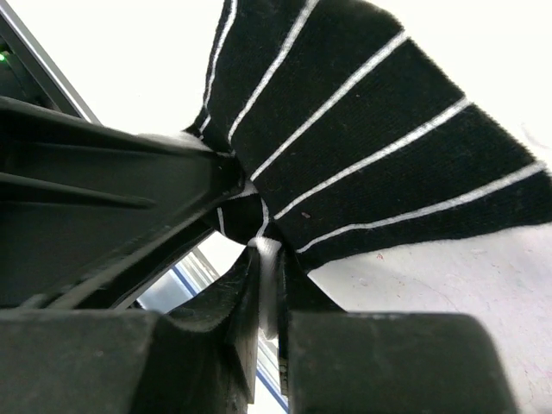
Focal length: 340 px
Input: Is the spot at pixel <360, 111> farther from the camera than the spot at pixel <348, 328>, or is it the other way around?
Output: The spot at pixel <360, 111>
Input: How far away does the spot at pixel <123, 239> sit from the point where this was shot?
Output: Approx. 104 millimetres
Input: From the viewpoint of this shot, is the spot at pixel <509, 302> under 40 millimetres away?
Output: No
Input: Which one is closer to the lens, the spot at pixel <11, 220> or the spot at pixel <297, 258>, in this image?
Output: The spot at pixel <11, 220>
